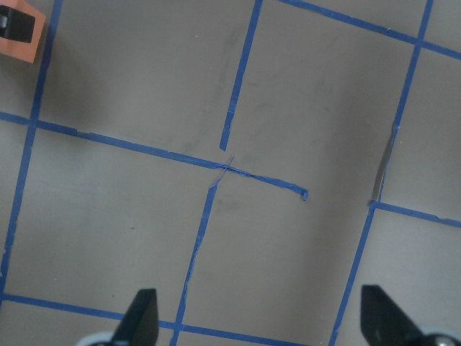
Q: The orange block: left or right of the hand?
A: Left
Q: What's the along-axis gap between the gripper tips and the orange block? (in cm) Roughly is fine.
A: Approximately 24 centimetres
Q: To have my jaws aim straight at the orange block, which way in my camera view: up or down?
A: Up
